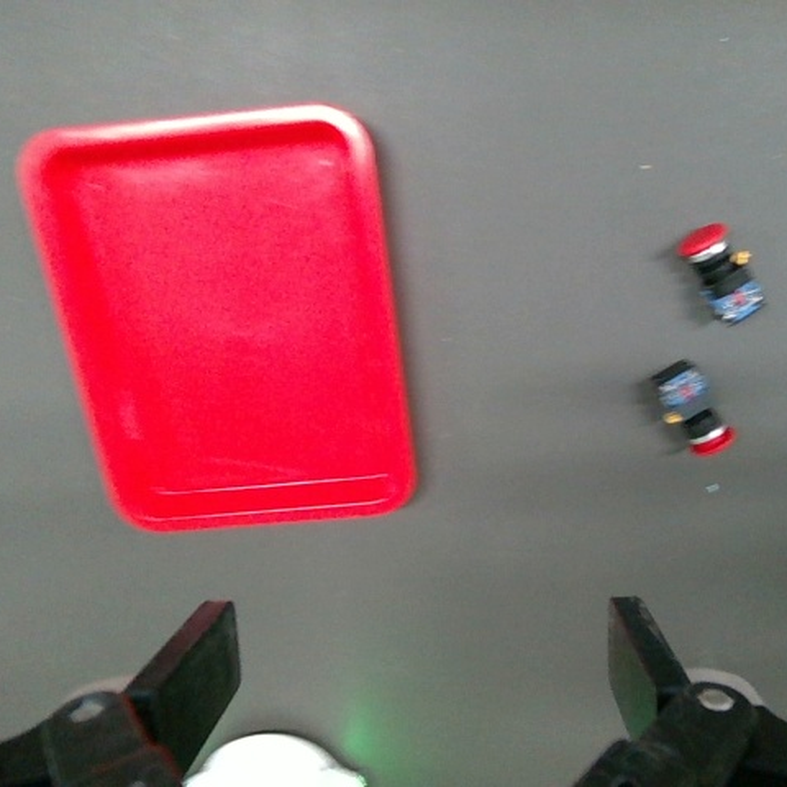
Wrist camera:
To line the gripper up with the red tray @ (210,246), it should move eight inches to the left and six inches up.
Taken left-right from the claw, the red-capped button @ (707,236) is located eight inches to the right.
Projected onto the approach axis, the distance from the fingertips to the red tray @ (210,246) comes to fourteen inches.
